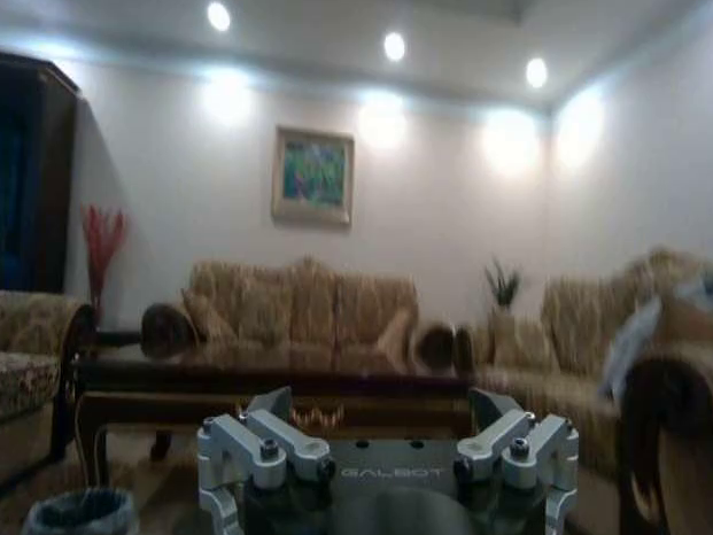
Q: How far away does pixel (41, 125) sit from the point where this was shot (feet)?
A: 10.1 feet
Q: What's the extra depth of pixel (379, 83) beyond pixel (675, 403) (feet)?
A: 8.9 feet
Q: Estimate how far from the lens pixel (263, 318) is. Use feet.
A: 10.3 feet
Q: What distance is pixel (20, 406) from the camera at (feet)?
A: 5.5 feet
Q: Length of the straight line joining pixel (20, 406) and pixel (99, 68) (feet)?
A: 9.2 feet
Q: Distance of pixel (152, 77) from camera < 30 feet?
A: Yes
